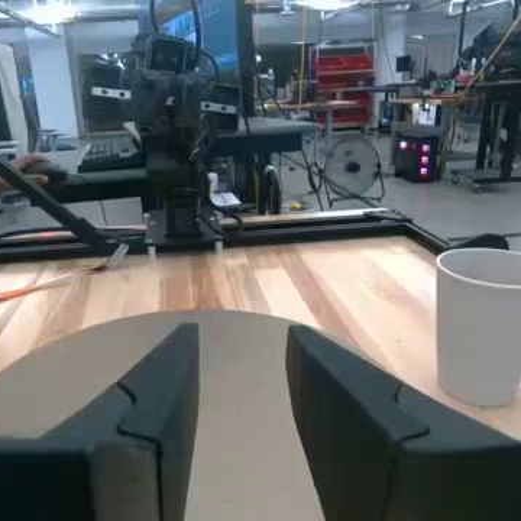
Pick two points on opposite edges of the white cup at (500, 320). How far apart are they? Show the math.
Physical size ≈ 12.3 cm
Opposite edges: (500, 251), (500, 405)
Apparent size = 405 - 251 = 154 px
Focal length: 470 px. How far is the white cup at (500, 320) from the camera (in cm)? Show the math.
Distance from the camera = focal length · physical size / apparent size = 470 · 12.3 / 154 = 37.5 cm
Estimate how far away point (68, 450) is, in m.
0.04
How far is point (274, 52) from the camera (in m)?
4.32
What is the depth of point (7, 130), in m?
3.63
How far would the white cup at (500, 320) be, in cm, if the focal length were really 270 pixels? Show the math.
Distance from the camera = focal length · physical size / apparent size = 270 · 12.3 / 154 = 21.6 cm
